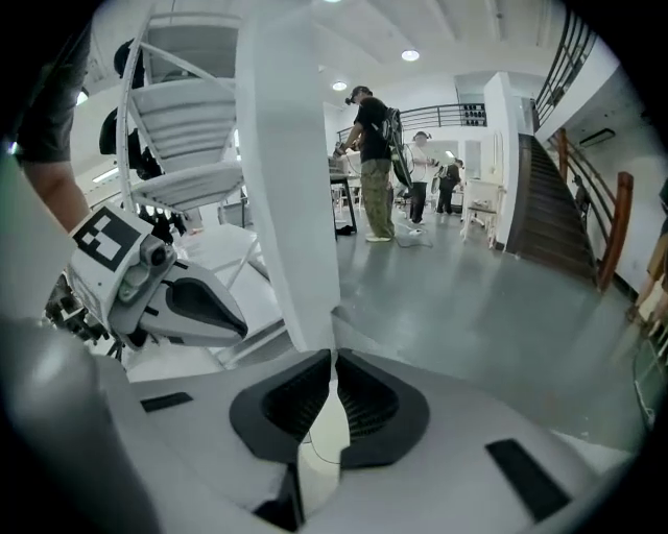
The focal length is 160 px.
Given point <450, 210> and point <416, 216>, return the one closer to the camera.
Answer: point <416, 216>
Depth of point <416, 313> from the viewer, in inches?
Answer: about 27.7 inches
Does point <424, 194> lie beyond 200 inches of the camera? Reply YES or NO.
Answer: NO
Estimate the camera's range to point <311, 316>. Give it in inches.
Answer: about 27.0 inches
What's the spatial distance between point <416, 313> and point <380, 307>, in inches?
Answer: about 7.2 inches
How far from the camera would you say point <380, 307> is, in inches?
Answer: about 30.0 inches
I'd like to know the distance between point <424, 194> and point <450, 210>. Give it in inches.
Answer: about 77.7 inches
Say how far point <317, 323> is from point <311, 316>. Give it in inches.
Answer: about 2.6 inches
